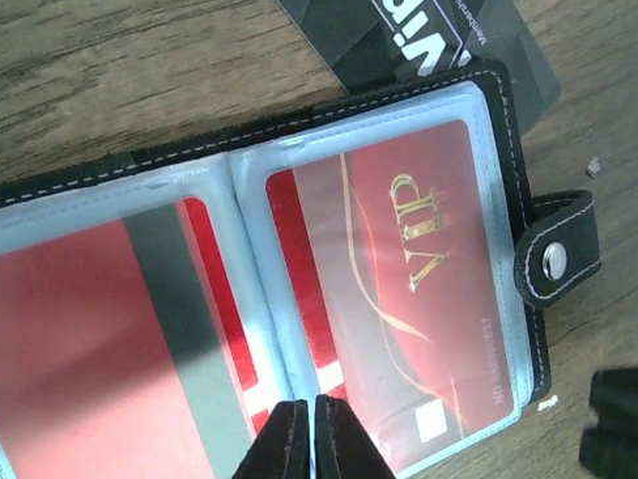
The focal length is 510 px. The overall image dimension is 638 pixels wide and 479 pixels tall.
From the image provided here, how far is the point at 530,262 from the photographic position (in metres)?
0.123

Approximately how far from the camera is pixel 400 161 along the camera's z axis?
122 millimetres

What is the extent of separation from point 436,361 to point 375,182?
0.166 ft

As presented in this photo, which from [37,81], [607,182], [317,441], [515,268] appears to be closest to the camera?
[317,441]

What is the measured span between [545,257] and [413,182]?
0.121 feet

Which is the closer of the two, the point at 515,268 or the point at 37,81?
the point at 37,81

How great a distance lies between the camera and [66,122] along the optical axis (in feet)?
0.350

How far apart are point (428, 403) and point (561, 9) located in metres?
0.117

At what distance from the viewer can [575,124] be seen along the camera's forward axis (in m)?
0.156

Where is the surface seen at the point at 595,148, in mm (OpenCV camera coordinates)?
(86, -28, 160)

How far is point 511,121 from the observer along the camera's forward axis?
14.2cm

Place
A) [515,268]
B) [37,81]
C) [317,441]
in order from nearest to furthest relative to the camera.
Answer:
[317,441] → [37,81] → [515,268]

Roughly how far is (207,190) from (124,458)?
62mm

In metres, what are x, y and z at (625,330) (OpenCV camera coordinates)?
(0.107, 0.032, 0.178)

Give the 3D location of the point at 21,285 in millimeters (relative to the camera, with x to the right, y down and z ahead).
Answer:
(-59, 9, 99)

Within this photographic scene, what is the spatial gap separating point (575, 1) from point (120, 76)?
5.05 inches

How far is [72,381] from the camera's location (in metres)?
0.106

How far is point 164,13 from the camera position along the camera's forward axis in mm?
110

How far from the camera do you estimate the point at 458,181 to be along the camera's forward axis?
0.130m

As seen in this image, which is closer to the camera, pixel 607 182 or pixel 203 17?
pixel 203 17

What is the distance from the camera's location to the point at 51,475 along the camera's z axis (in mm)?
108

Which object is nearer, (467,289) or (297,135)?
(297,135)
